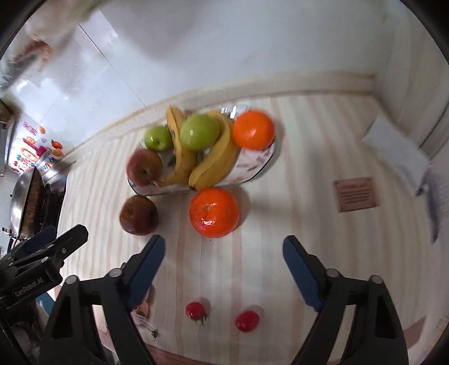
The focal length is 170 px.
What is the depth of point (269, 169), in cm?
25.6
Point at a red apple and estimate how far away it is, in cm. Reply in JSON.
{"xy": [144, 166], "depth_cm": 25.7}
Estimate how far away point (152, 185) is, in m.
0.286
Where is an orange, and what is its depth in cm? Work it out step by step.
Location: (252, 129)
Edge pixels: (231, 130), (275, 130)
Size in pixels = 275 - 231 = 44 px
True size: about 6.1 cm
Depth = focal length * true size / size in pixels = 170 * 6.1 / 44 = 23.6 cm
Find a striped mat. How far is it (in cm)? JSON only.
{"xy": [322, 168], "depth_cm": 23.2}
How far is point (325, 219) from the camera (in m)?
0.205
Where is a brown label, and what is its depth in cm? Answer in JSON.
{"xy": [355, 193], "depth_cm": 20.3}
